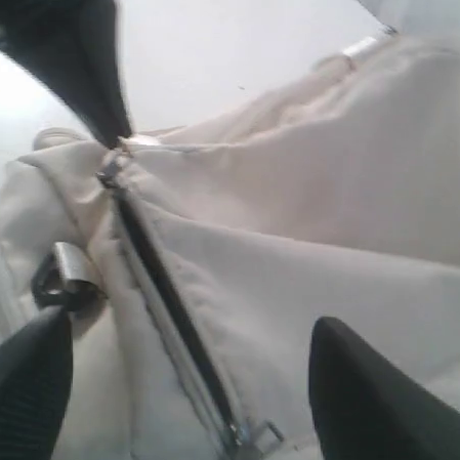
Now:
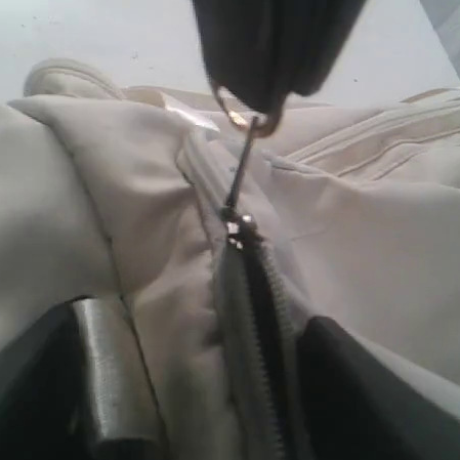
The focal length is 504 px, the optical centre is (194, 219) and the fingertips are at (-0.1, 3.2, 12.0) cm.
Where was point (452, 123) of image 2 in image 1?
[326, 82]
